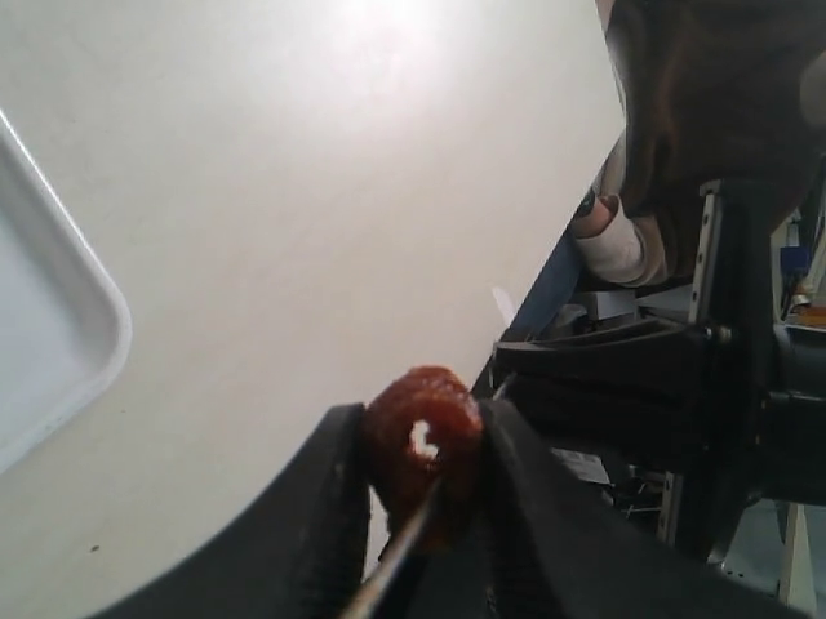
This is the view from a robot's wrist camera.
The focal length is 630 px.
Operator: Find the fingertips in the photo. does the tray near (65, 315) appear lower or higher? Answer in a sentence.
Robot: The tray near (65, 315) is higher in the photo.
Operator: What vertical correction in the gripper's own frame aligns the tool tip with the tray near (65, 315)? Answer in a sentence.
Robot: The gripper's vertical error to the tray near (65, 315), expressed in its own frame, is 3.5 cm down.
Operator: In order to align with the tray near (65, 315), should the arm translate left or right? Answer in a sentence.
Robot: To reach the tray near (65, 315), the hand has to go left.
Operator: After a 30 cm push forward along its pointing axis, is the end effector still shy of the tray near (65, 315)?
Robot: No
